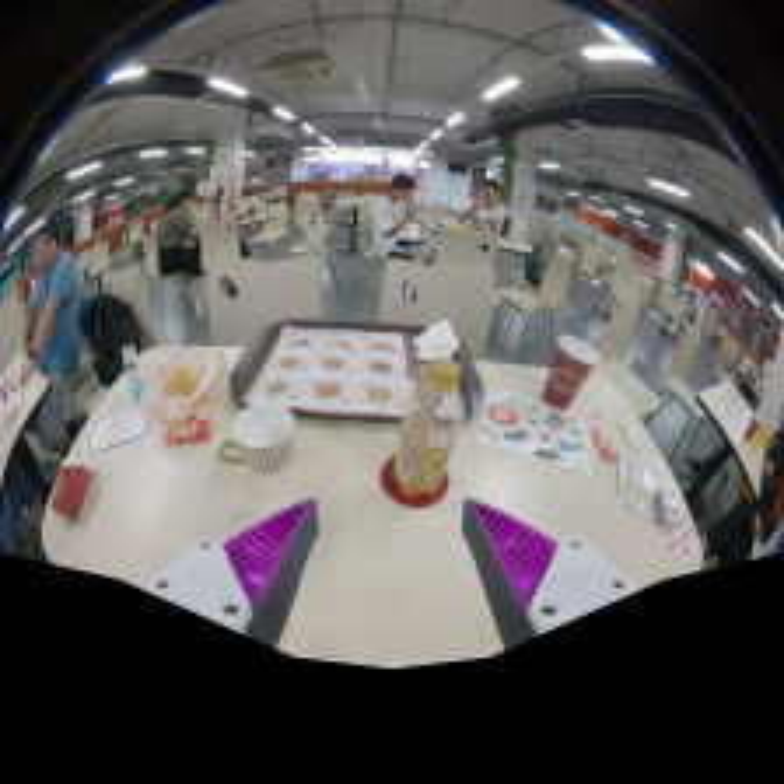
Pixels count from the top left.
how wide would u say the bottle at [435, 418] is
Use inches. 1.9 in
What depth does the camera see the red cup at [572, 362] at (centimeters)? 46.6 cm
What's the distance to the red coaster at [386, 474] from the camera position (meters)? 0.387 m
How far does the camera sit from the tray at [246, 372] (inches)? 19.3 in
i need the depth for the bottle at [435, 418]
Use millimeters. 270 mm
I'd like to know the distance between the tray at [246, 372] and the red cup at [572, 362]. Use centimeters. 56.8 cm
